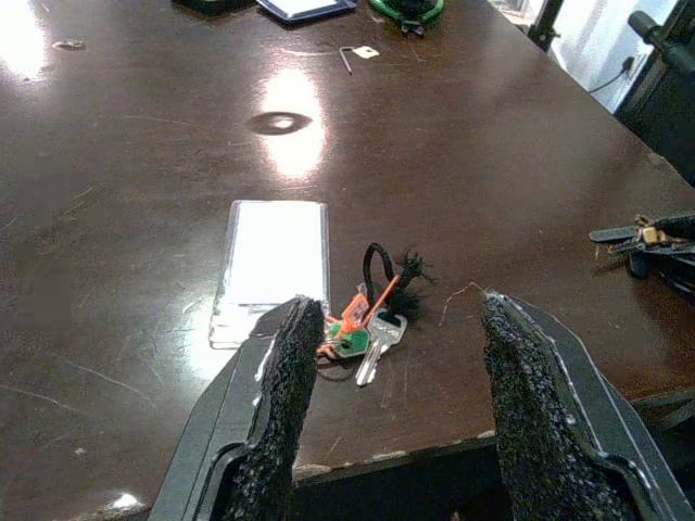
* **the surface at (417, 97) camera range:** 41 centimetres
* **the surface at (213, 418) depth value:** 7 centimetres
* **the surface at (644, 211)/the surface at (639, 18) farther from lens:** the surface at (639, 18)
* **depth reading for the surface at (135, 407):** 20 centimetres
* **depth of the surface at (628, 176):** 35 centimetres
